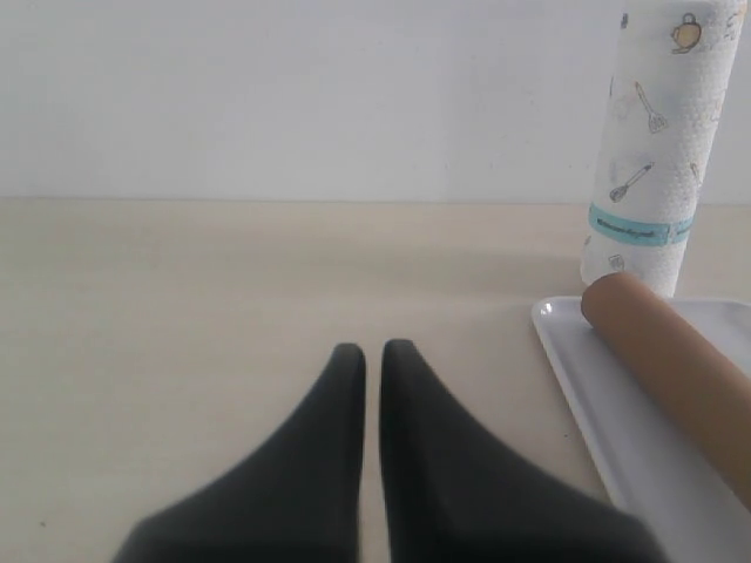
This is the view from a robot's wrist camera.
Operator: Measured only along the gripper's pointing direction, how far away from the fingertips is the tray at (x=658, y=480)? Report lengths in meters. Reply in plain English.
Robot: The tray at (x=658, y=480) lies ahead of the gripper tips, along the gripper axis, by 0.170 m.
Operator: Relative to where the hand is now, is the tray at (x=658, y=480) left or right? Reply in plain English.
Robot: To center on the tray at (x=658, y=480), the arm must translate right.
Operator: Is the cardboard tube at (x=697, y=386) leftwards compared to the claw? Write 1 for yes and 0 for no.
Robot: 0
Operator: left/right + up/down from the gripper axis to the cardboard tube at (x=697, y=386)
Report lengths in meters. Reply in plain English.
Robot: The sideways and vertical offset from the gripper's axis to the cardboard tube at (x=697, y=386) is 0.196 m right and 0.128 m down.
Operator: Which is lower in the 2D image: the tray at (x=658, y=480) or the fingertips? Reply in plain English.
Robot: The tray at (x=658, y=480) is lower in the 2D image.
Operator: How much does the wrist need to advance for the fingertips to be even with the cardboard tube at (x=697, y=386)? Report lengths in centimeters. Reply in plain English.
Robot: Moving straight along its axis, the tool tip reaches the level of the cardboard tube at (x=697, y=386) after 20.4 cm.
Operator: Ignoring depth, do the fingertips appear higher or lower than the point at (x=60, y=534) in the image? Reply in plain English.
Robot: The fingertips are higher in the image.
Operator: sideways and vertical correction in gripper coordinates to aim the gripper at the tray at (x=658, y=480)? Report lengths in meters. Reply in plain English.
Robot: The in-plane displacement from the gripper axis to the tray at (x=658, y=480) amounts to 0.164 m right and 0.169 m down.
